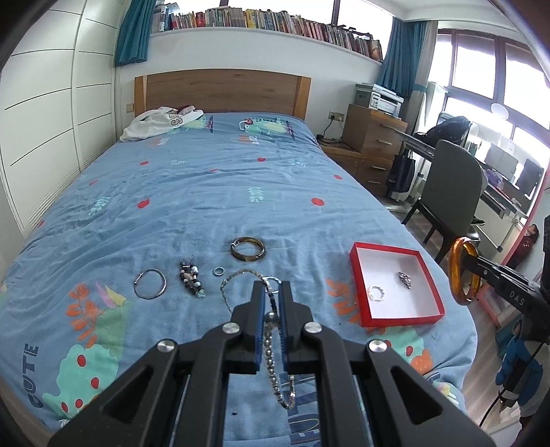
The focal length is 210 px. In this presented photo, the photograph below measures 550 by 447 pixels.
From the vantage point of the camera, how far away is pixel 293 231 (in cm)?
53.5

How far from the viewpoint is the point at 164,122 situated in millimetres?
1181

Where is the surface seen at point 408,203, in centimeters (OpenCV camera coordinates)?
(140.5, -29.1, 184.0)

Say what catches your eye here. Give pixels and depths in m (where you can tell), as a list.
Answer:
- silver bead necklace [269, 356]
- silver hoop [150, 284]
- dark bangle [248, 249]
- tray [402, 318]: 0.317 m
- small ring [217, 272]

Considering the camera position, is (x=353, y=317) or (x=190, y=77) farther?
(x=190, y=77)

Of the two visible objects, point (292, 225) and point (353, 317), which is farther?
point (292, 225)

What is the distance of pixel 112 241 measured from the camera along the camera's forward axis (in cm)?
40.6

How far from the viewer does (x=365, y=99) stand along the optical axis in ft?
5.04

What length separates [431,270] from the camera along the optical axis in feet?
1.55

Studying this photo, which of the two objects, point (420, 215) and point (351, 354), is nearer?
point (351, 354)

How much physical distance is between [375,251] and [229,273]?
13.90 inches

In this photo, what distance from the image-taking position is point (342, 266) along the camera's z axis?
1.507ft

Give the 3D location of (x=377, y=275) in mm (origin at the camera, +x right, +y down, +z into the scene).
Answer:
(249, 103, 448)

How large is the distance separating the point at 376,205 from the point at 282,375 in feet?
2.33

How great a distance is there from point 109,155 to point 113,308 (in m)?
1.04

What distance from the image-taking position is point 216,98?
1.50 m

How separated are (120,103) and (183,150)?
1.34 metres

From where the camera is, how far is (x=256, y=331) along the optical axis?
0.250ft
